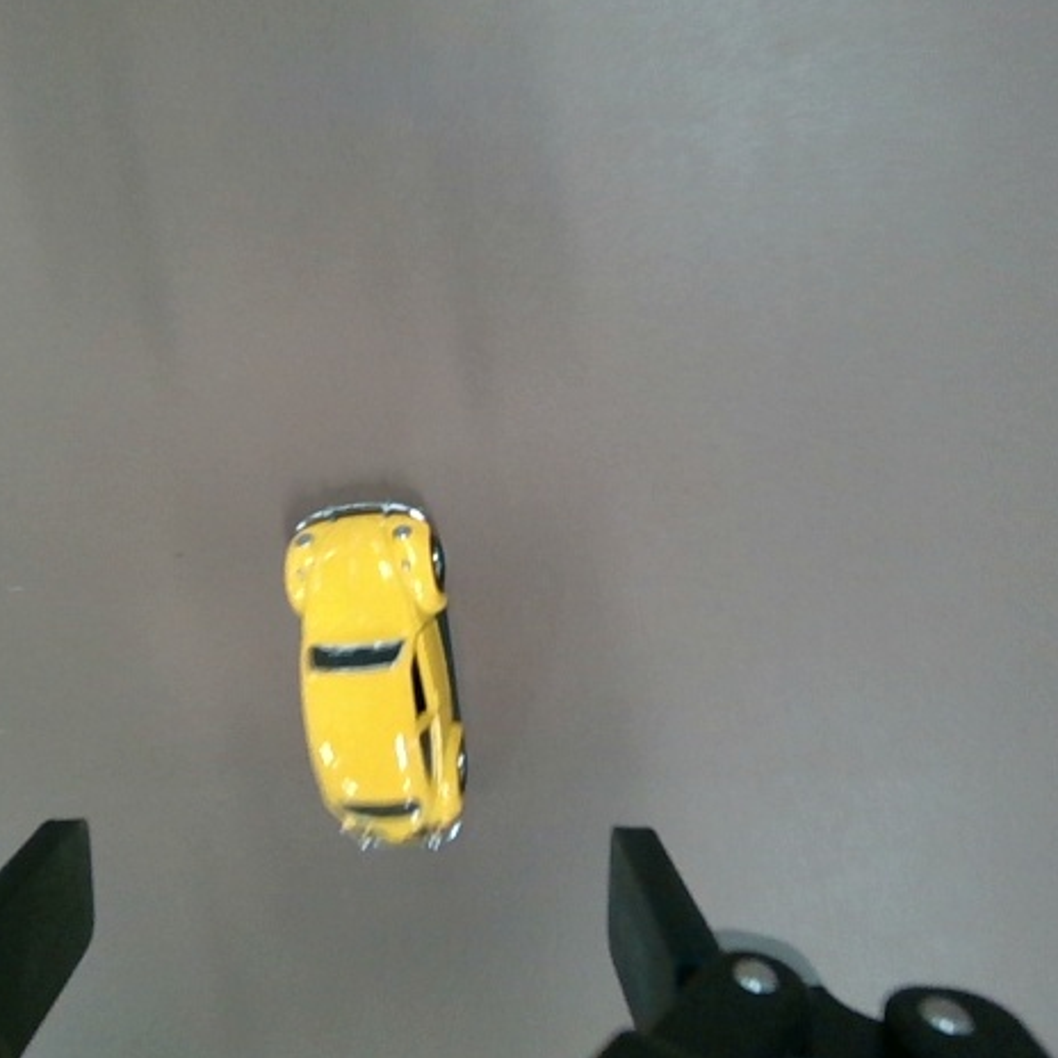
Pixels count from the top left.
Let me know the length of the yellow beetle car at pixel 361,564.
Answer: 10.6 cm
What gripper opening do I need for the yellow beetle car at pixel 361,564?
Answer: 4.7 cm
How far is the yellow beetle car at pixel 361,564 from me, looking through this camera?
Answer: 26.5 cm
